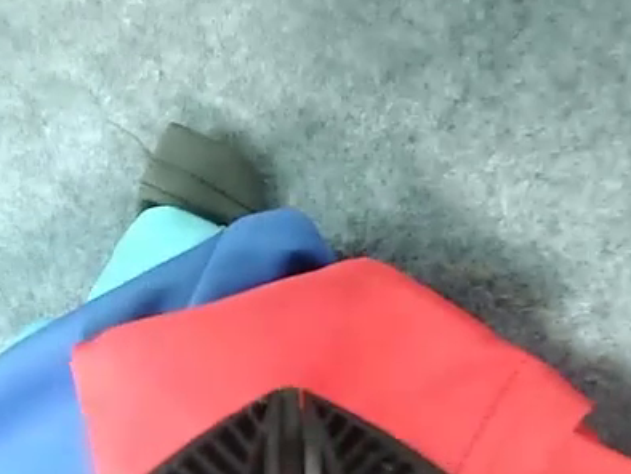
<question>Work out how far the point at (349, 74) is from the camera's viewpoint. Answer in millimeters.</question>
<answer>190 millimeters</answer>
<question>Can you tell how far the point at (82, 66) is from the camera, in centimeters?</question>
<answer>20.8 centimeters</answer>
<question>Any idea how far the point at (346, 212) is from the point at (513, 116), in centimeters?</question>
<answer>5.0 centimeters</answer>
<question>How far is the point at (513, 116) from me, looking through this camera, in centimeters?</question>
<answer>18.2 centimeters</answer>
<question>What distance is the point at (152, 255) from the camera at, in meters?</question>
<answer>0.177 meters</answer>
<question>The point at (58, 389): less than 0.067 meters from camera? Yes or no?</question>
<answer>No</answer>
